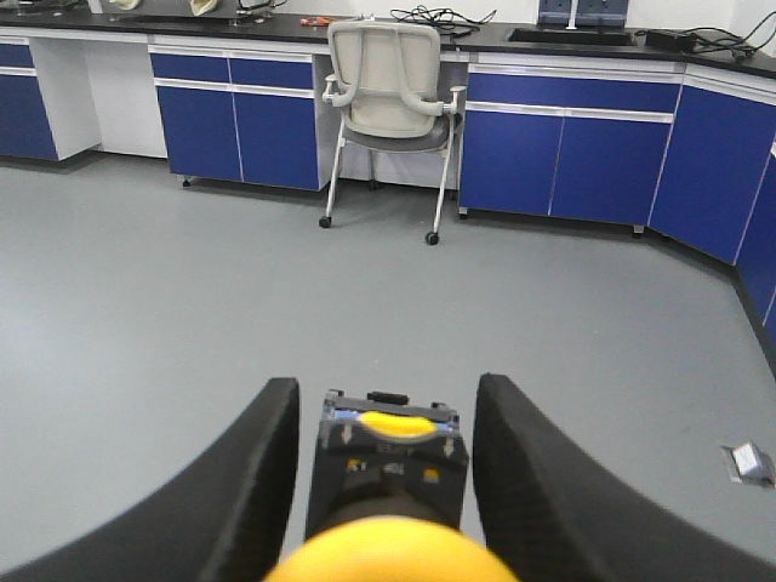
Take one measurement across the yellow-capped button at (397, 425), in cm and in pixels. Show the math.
Physical span ≈ 1.5 cm
Edges: (357, 420), (436, 431)
Span in pixels = √((436 - 357)² + (431 - 420)²) = 80 px
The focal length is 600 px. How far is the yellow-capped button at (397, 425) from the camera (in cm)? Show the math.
Distance from the camera = focal length × physical span / span in pixels = 600 × 1.5 / 80 = 11.2 cm
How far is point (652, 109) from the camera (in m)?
2.299
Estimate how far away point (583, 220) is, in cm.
258.2
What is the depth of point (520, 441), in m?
0.091
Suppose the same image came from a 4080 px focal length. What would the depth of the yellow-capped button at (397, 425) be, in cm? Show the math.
Distance from the camera = focal length × physical span / span in pixels = 4080 × 1.5 / 80 = 76.5 cm
